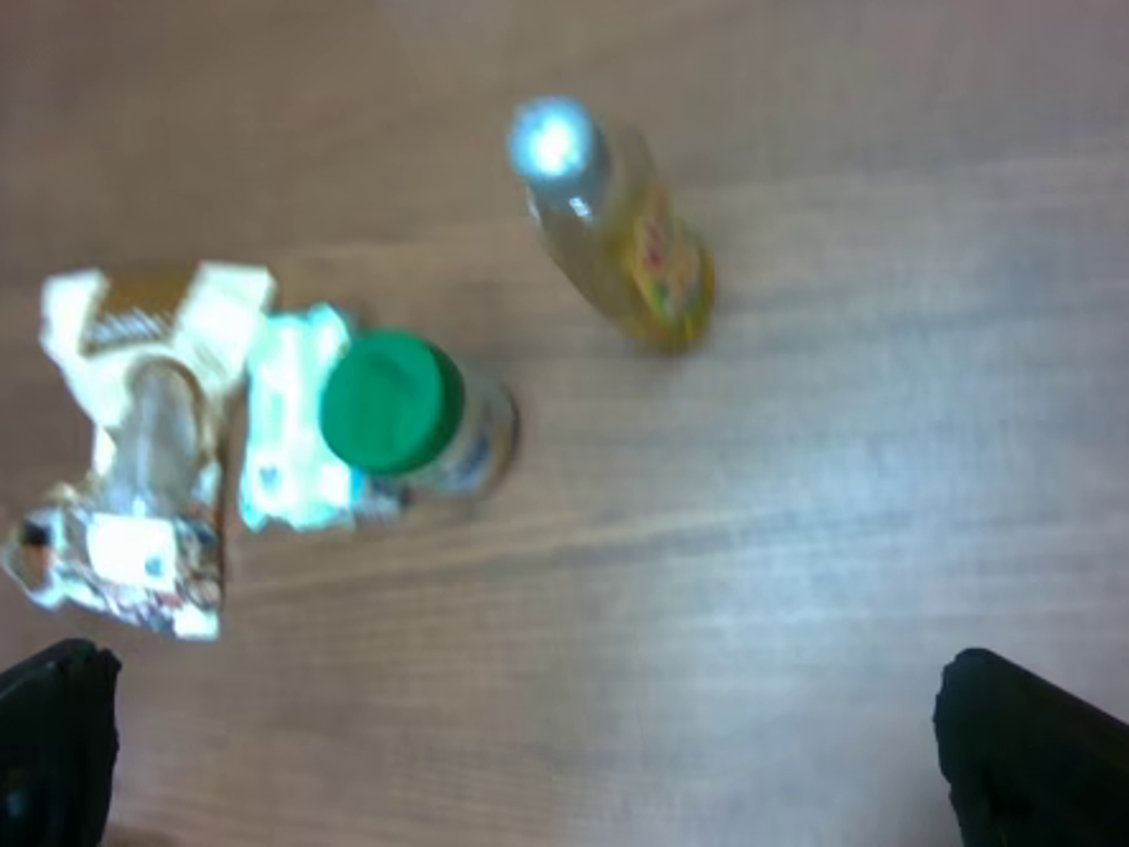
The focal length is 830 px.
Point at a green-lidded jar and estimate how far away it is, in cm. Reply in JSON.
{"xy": [418, 418], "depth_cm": 36.1}
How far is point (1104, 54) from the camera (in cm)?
36.9
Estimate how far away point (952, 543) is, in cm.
34.5
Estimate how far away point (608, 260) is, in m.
0.32
